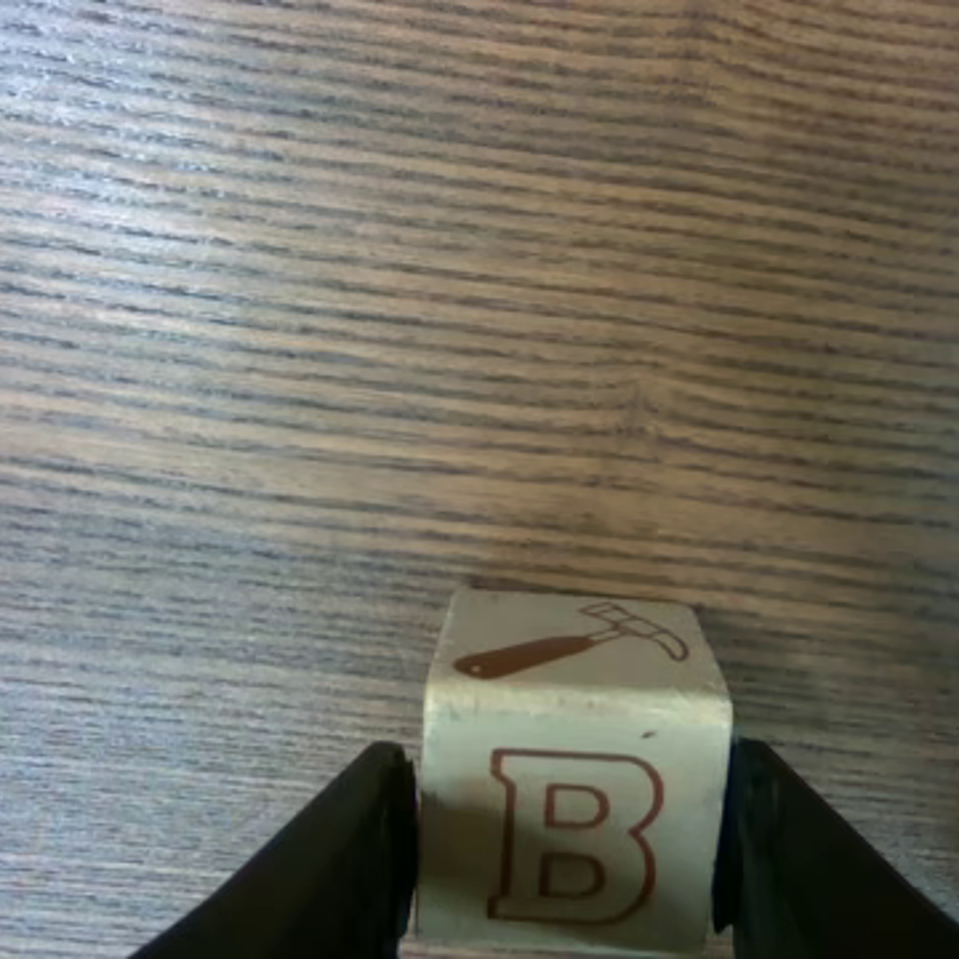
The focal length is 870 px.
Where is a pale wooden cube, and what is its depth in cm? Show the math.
Position in the image: (576, 691)
Edges: (421, 764), (722, 782)
Span in pixels = √((722 - 421)² + (782 - 764)²) = 302 px
True span ≈ 3.0 cm
Depth = focal length · true span / span in pixels = 870 · 3.0 / 302 = 8.6 cm
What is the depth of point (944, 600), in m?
0.113
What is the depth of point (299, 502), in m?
0.109
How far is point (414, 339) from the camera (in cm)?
10.5
